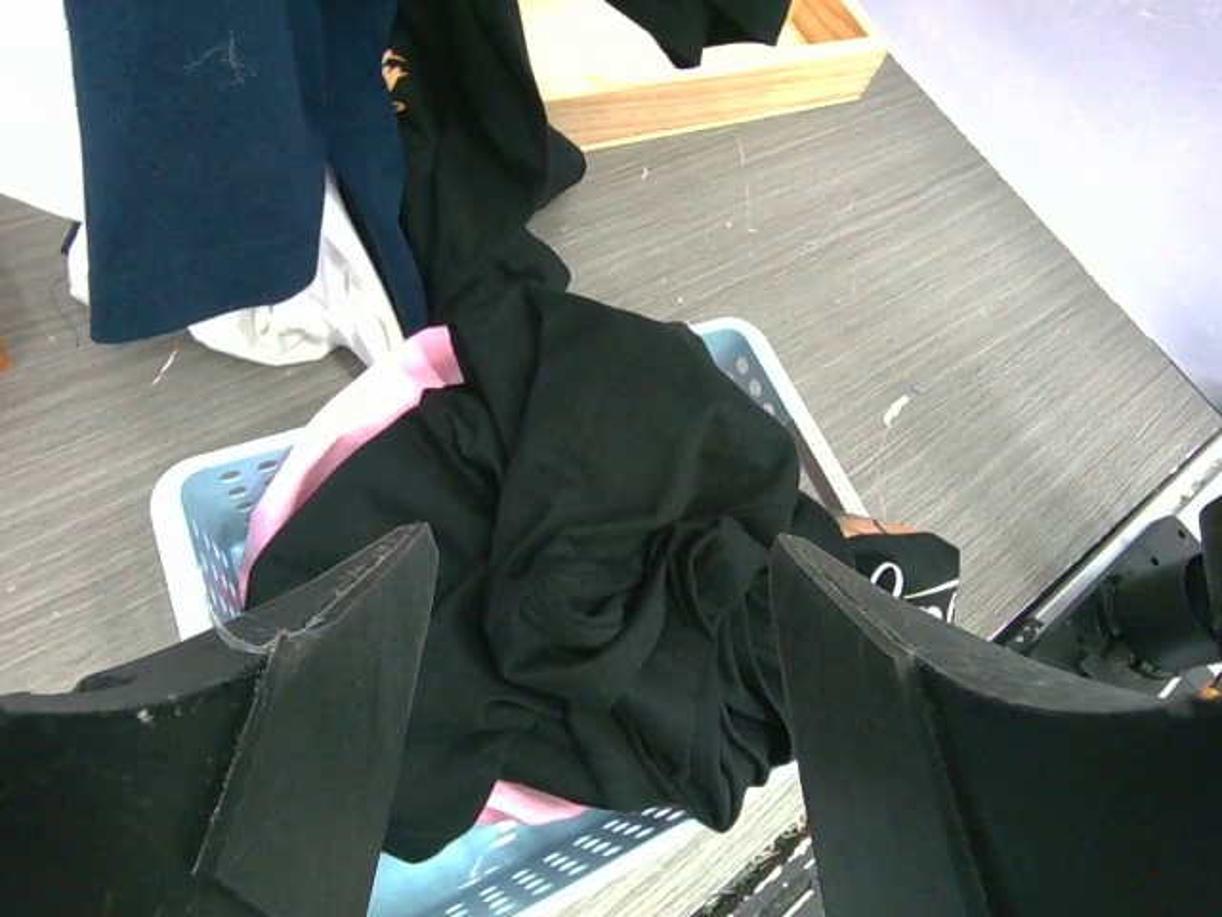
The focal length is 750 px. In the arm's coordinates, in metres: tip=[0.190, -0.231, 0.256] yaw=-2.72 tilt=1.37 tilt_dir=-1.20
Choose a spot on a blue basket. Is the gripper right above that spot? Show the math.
Blue basket: pixel (503, 870)
Spot straight below the gripper: (511, 670)
Error right in the image ≈ 0.016 m
Error up in the image ≈ -0.062 m
Image right, in the arm's axes = (cos(yaw), sin(yaw)) = (cos(-2.72), sin(-2.72)) = (-0.912, -0.409)
Image up, in the arm's axes = (-sin(yaw), cos(yaw)) = (0.409, -0.912)
Move = error right × image right + error up × image up = 0.016 × (-0.912, -0.409) + (-0.062) × (0.409, -0.912) = (-0.040, 0.050) m
New position = tip + move = (0.190, -0.231) + (-0.040, 0.050) = (0.150, -0.181) m
Distance to move = √((-0.040)² + 0.050²) = 0.064 m
Lined up (within 0.02 m)? 0.064 ≥ 0.02, so no
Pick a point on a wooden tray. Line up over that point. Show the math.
Wooden tray: pixel (613, 90)
Spot straight below the gripper: (511, 670)
Error right in the image ≈ 0.049 m
Error up in the image ≈ 0.398 m
Image right, in the arm's axes = (cos(yaw), sin(yaw)) = (cos(-2.72), sin(-2.72)) = (-0.912, -0.409)
Image up, in the arm's axes = (-sin(yaw), cos(yaw)) = (0.409, -0.912)
Move = error right × image right + error up × image up = 0.049 × (-0.912, -0.409) + 0.398 × (0.409, -0.912) = (0.118, -0.383) m
New position = tip + move = (0.190, -0.231) + (0.118, -0.383) = (0.308, -0.614) m
Distance to move = √(0.118² + (-0.383)²) = 0.401 m
Lined up to begin with (within 0.02 m)? 0.401 ≥ 0.02, so no
